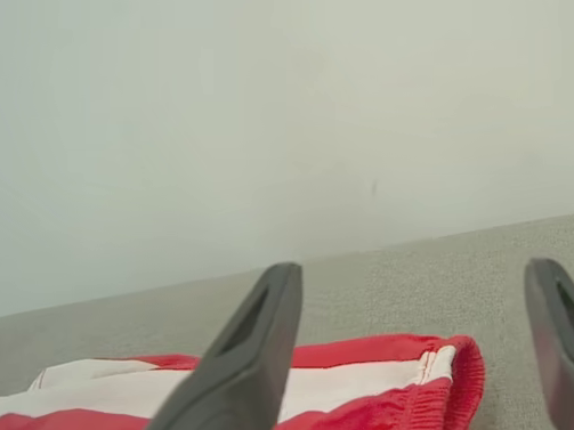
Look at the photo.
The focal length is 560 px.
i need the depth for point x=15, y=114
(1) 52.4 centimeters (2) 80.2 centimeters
(2) 80.2 centimeters
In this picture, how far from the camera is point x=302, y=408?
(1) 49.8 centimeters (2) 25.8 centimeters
(2) 25.8 centimeters
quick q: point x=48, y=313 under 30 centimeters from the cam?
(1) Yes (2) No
(2) No
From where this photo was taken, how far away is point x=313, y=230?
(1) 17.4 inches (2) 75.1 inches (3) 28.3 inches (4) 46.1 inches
(3) 28.3 inches
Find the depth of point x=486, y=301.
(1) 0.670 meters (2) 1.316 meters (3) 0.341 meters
(3) 0.341 meters
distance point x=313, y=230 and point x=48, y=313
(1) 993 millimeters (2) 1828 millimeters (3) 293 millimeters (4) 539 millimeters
(3) 293 millimeters
